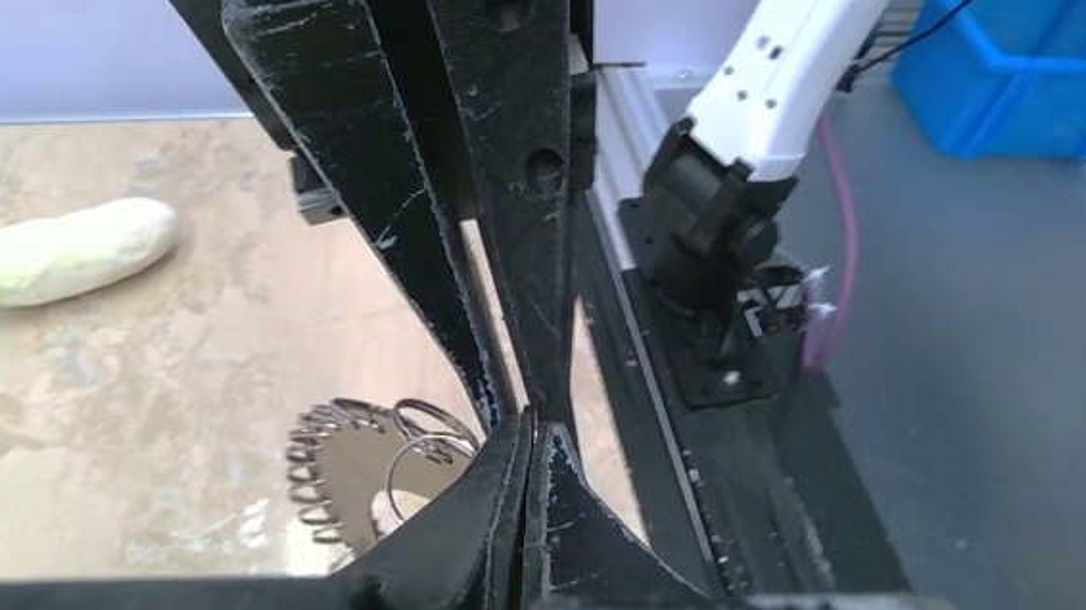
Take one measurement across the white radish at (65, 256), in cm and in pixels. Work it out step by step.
Physical size ≈ 5.2 cm
Edges: (56, 217), (75, 296)
Apparent size = √((75 − 56)² + (296 − 217)²) = 81 px
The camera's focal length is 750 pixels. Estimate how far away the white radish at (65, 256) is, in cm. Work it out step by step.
Distance from the camera = focal length × physical size / apparent size = 750 × 5.2 / 81 = 48.1 cm
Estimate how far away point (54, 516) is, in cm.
41.4
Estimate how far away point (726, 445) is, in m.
0.497
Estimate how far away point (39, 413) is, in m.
0.451
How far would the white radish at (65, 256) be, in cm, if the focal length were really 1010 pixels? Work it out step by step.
Distance from the camera = focal length × physical size / apparent size = 1010 × 5.2 / 81 = 64.8 cm
